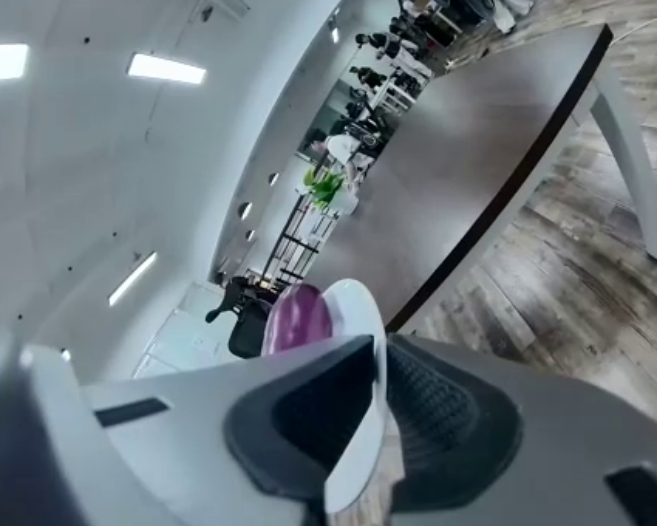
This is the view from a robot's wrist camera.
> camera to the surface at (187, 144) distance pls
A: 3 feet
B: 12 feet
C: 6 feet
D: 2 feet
B
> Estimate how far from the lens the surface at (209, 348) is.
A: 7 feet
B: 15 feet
B
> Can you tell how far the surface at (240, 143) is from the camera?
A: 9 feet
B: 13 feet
B
